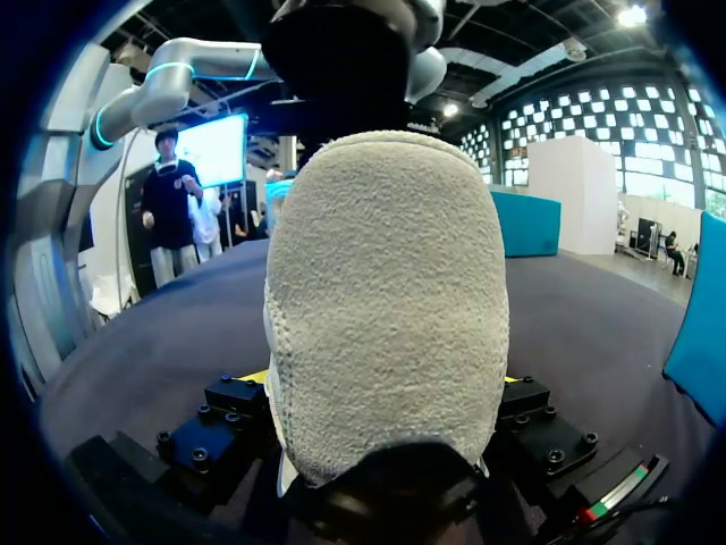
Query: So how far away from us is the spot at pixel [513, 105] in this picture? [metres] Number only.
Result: 4.16
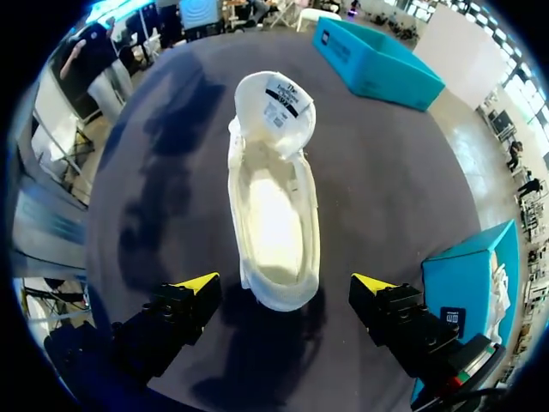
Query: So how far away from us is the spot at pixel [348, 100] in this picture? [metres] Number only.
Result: 0.34
